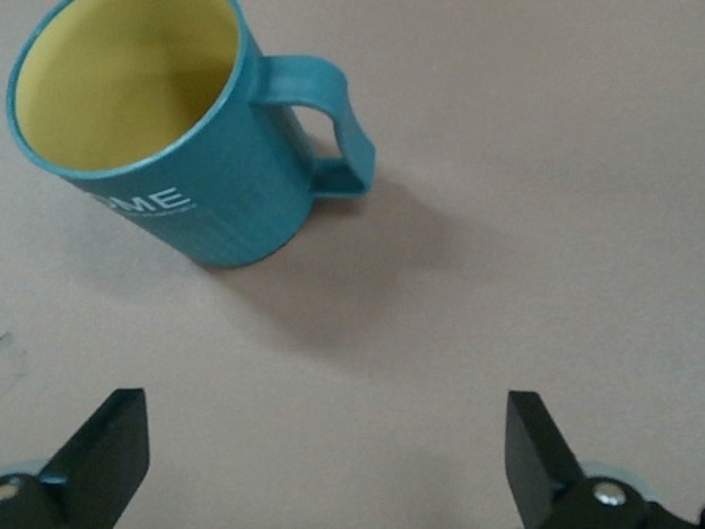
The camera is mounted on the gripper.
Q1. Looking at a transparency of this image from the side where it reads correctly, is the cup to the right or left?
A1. left

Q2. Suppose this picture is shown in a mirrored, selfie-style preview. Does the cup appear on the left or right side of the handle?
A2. right

